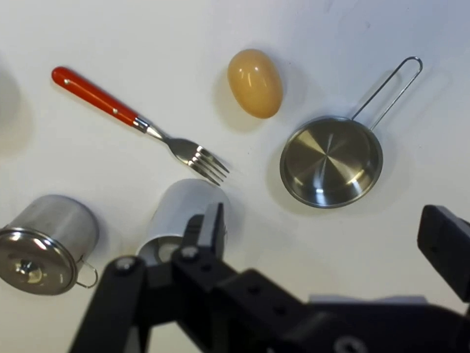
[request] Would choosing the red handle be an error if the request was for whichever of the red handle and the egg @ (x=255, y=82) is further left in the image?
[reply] No
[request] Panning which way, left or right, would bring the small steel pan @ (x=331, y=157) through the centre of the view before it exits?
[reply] Right
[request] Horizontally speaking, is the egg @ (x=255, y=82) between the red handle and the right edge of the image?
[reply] Yes
